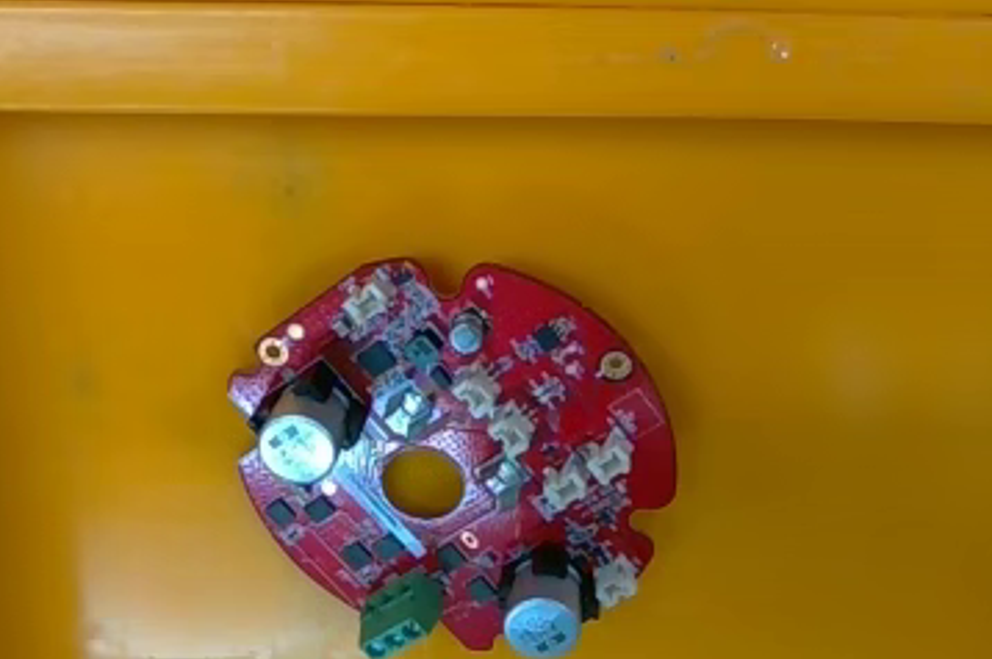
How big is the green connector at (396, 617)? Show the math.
Actual span ≈ 2.1 cm
Edges: (362, 645), (439, 583)
Apparent span = √((439 - 362)² + (645 - 583)²) = 99 px
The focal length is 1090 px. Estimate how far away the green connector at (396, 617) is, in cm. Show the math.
Distance = focal length × actual span / apparent span = 1090 × 2.1 / 99 = 23.1 cm
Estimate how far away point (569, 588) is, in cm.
22.5
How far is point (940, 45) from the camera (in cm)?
15.0
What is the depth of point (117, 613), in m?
0.25
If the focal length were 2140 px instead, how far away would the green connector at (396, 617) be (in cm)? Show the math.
Distance = focal length × actual span / apparent span = 2140 × 2.1 / 99 = 45.4 cm
